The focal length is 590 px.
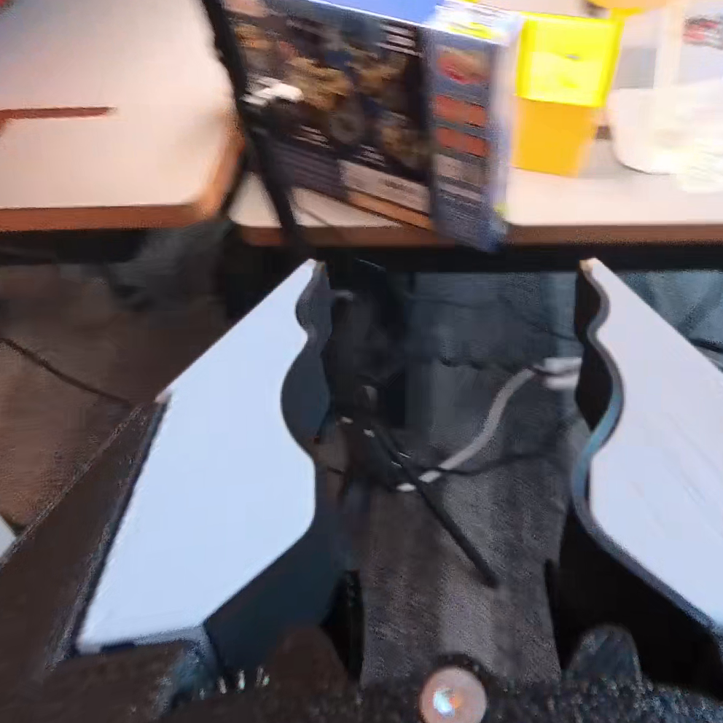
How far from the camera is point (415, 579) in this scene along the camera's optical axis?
3.621ft

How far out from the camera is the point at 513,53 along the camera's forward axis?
0.433 meters

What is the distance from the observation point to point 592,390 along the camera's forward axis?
0.100m

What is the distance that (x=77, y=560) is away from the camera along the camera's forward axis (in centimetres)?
7.6

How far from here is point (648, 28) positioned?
78.8 centimetres

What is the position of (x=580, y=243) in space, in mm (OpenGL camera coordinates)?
(255, 139, -624)

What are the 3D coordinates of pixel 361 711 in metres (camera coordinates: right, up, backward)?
(0.001, -0.030, -0.054)

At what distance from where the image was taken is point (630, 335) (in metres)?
0.099

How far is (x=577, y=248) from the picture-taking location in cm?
63.9

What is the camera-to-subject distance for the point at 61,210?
2.091ft

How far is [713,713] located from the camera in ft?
0.159
